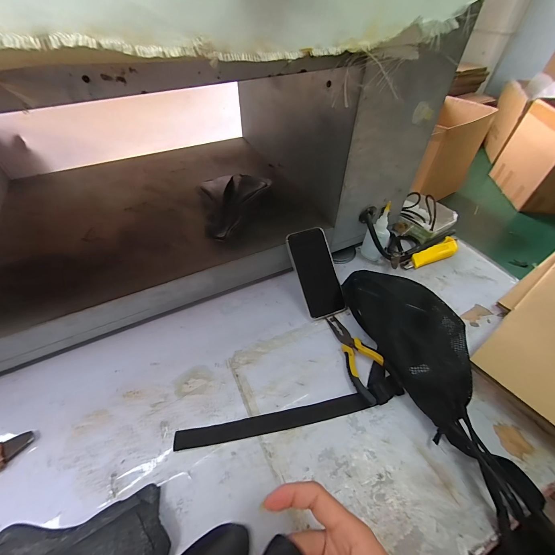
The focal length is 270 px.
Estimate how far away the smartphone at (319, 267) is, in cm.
50.4
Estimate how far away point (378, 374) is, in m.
0.426
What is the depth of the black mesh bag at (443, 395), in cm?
41.1
